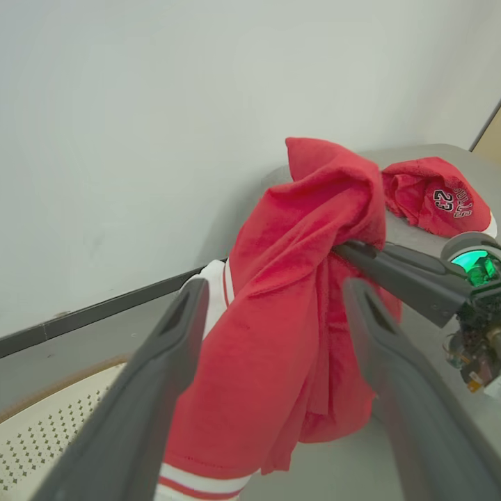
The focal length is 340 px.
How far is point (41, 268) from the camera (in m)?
0.497
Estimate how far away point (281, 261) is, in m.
0.174
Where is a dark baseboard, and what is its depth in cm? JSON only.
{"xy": [43, 332], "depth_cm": 56.7}
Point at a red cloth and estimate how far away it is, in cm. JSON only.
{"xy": [433, 197], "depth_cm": 54.5}
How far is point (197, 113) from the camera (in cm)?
51.9
